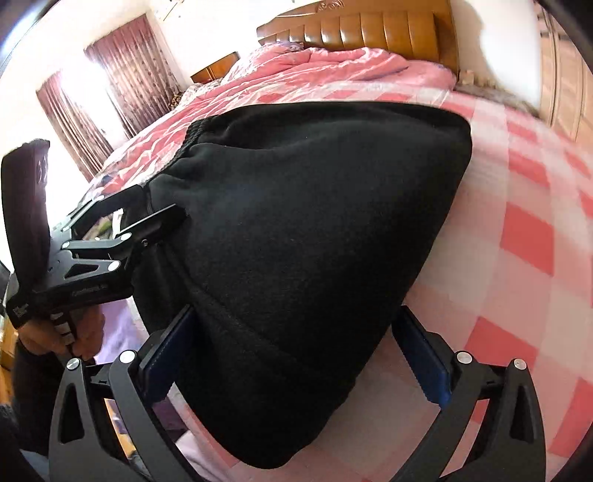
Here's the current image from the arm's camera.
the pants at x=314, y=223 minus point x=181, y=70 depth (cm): -260.0
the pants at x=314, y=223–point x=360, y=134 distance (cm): 8.4
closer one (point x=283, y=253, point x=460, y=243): point x=283, y=253
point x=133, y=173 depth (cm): 58.6
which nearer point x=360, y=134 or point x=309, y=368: point x=309, y=368
